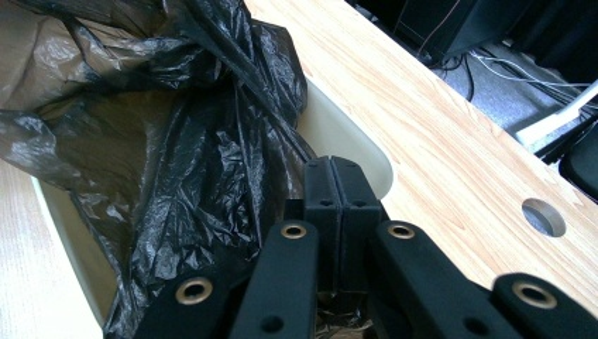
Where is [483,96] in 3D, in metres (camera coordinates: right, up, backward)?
(0.937, 0.367, -1.546)

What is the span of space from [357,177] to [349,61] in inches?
16.47

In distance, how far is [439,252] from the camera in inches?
2.56

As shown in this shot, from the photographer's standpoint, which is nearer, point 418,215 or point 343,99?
point 418,215

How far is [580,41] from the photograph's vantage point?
160.7 centimetres

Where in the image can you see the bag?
(141, 141)

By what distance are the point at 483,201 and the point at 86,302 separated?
397mm

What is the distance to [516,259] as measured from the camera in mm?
313

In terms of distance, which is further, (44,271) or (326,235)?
(44,271)

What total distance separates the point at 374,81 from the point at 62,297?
1.416 feet

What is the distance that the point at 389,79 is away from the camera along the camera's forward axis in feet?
1.519

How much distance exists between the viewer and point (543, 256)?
1.051 feet

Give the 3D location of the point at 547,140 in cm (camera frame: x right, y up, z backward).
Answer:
(115.5, 13.2, -140.7)

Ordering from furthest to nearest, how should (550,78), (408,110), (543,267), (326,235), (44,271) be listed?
1. (550,78)
2. (408,110)
3. (543,267)
4. (44,271)
5. (326,235)

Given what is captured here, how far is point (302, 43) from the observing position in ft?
1.588

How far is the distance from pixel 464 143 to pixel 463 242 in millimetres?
151

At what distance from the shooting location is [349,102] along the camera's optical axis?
1.371 ft

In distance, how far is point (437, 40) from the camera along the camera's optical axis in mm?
1483
